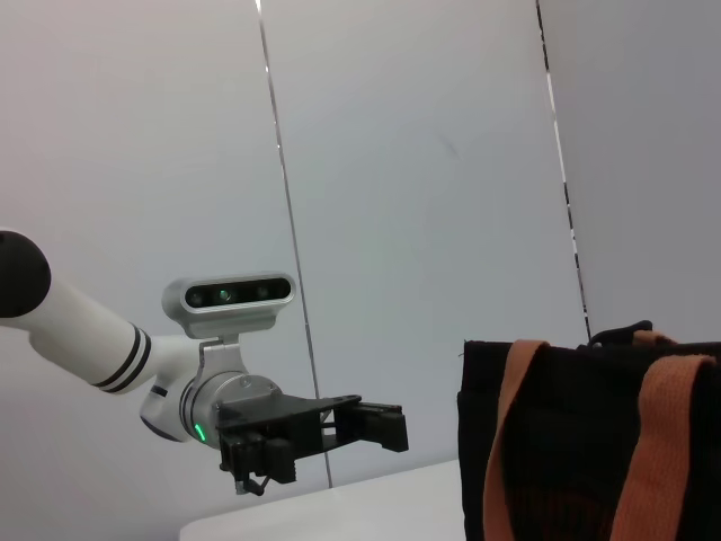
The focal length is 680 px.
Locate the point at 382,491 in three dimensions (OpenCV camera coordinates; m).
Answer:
(0.018, 0.277, 0.861)

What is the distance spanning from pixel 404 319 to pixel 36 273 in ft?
1.72

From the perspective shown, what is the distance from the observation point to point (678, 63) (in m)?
0.78

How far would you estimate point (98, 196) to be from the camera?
819 mm

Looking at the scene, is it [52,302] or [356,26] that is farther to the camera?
[356,26]

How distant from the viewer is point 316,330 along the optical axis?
888 mm

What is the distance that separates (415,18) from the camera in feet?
3.04

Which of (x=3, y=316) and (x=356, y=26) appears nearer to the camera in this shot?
(x=3, y=316)

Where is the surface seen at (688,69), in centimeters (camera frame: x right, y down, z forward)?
(35.8, -22.6, 76.8)

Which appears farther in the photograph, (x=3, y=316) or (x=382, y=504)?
(x=382, y=504)

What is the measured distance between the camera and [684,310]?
2.737 ft

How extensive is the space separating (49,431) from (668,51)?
0.83 m

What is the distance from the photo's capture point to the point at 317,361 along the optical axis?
34.99 inches

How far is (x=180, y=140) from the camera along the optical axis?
0.84 m

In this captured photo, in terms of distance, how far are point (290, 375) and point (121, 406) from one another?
0.20 metres

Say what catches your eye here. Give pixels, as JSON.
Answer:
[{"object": "bag", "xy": [597, 441]}]

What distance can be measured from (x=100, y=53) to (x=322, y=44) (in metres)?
0.27

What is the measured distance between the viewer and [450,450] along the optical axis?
94.4 centimetres
